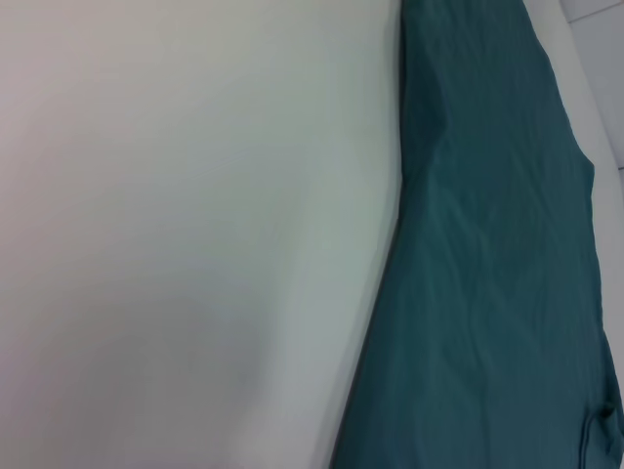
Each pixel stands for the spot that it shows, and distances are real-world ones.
- the point at column 621, row 363 distance from the point at column 616, row 46: 55.0 centimetres.
- the point at column 98, row 357 distance from lens: 14.2 centimetres.
- the point at column 67, row 117 depth estimate: 14.8 centimetres.
